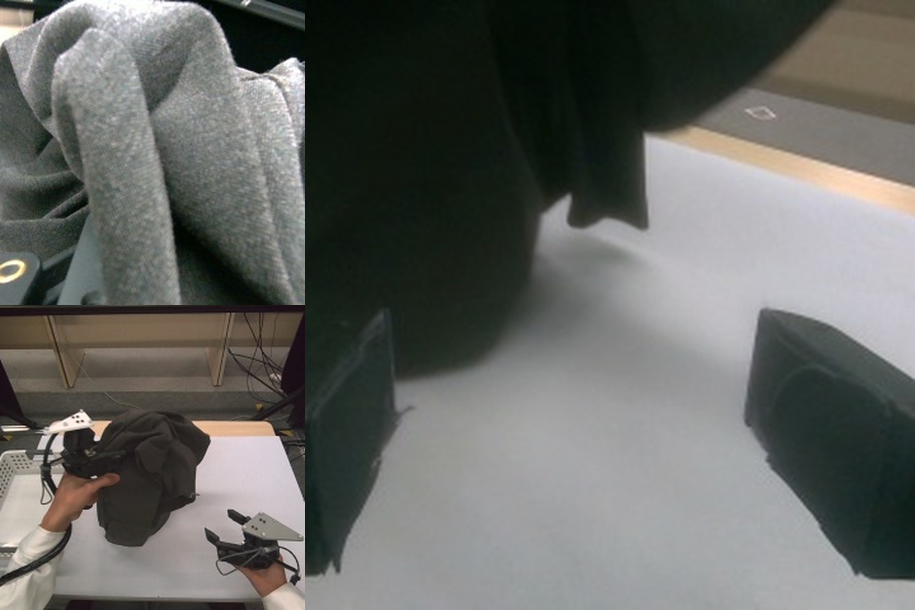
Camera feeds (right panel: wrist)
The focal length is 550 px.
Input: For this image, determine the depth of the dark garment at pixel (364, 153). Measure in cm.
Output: 17.3
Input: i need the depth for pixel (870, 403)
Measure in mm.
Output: 75
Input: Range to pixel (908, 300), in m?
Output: 0.360
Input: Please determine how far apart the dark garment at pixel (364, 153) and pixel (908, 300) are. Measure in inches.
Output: 12.6
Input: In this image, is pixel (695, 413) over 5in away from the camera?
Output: Yep
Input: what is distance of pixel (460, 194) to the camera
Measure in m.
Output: 0.210
